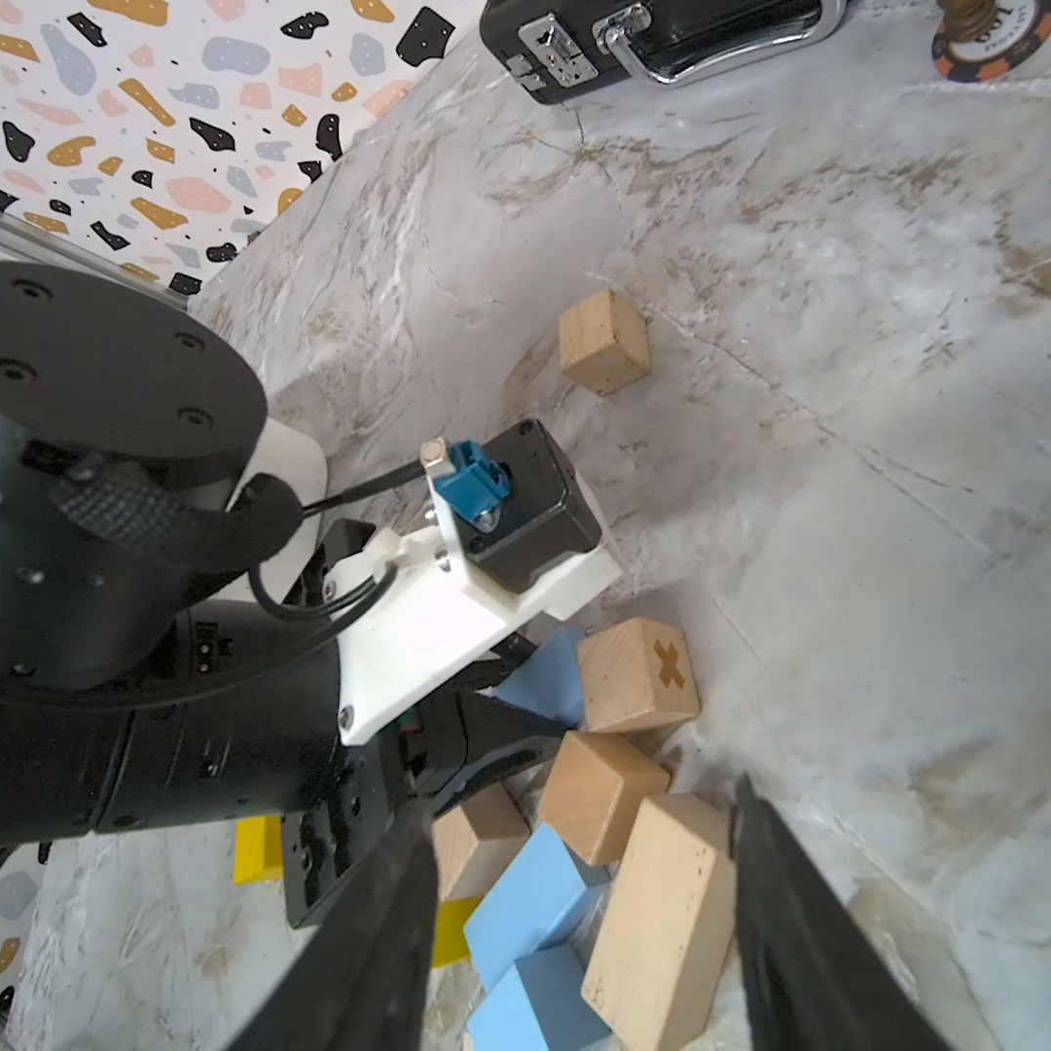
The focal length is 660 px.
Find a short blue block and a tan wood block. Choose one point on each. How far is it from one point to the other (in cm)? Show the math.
Short blue block: at (545, 890), depth ≈ 23.8 cm
Tan wood block: at (603, 777), depth ≈ 21.9 cm
Difference across the image ≈ 5.2 cm
Depth difference = 23.8 - 21.9 = 1.9 cm
Total distance = √(difference across the image² + depth difference²) = √(5.2² + 1.9²) = 5.5 cm
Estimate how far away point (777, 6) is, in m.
0.291
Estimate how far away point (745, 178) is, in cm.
29.3
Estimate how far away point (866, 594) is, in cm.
21.1
